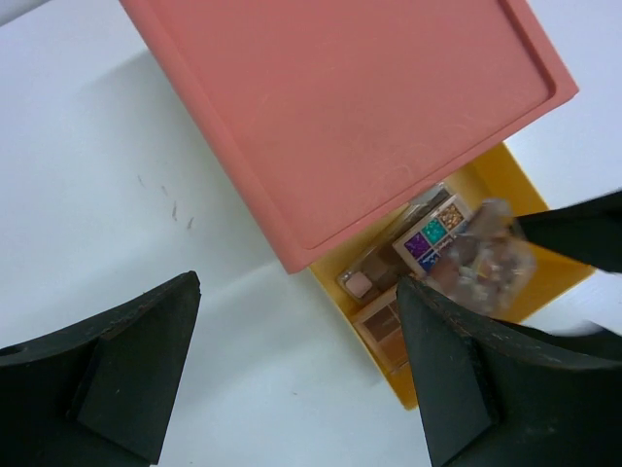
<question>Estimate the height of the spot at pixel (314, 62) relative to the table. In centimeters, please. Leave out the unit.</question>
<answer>14.3</answer>
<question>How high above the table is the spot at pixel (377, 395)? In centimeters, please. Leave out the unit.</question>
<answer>0.0</answer>
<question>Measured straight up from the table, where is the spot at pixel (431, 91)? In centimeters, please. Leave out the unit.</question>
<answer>14.1</answer>
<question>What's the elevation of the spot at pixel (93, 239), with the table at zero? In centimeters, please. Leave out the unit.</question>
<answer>0.0</answer>
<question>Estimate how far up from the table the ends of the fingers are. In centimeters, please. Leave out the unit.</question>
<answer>19.9</answer>
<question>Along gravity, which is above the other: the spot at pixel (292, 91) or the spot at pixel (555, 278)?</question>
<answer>spot at pixel (292, 91)</answer>
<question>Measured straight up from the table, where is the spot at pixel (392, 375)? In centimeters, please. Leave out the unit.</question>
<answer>1.6</answer>
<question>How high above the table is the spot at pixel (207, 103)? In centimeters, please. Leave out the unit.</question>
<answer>14.6</answer>
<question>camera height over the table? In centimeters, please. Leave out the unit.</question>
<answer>34.8</answer>
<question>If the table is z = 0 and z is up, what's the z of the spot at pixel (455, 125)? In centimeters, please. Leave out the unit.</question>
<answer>14.2</answer>
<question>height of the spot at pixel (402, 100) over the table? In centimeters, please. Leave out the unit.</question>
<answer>14.2</answer>
